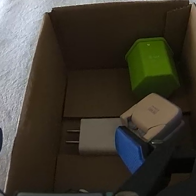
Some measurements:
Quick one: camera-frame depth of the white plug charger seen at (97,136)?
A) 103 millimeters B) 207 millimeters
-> B
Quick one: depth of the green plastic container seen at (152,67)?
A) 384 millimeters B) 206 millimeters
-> B
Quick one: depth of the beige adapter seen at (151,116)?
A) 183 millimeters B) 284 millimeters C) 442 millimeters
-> A
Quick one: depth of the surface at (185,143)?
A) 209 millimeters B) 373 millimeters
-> A
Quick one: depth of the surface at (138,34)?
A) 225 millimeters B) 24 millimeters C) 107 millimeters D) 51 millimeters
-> A
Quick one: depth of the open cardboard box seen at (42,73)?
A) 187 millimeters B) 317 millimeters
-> A
